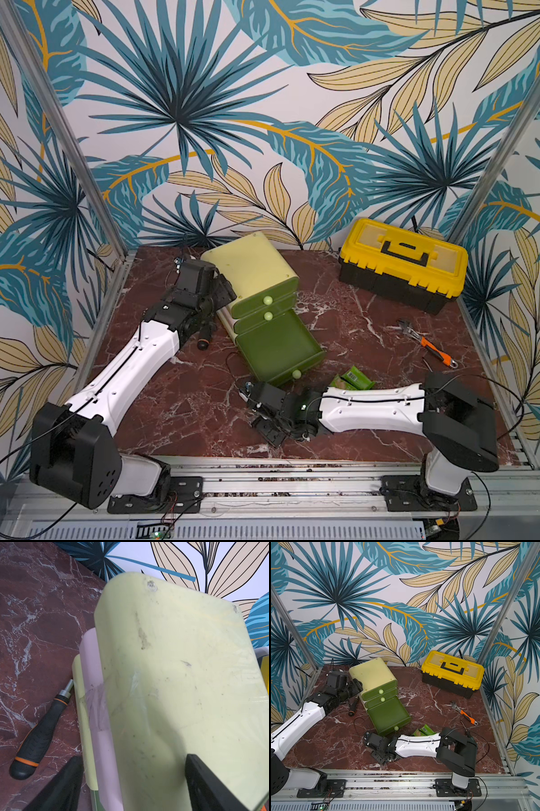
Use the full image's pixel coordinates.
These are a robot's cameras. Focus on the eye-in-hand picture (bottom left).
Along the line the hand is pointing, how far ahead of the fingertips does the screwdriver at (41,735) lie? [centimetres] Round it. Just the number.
10
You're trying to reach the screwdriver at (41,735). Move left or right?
left
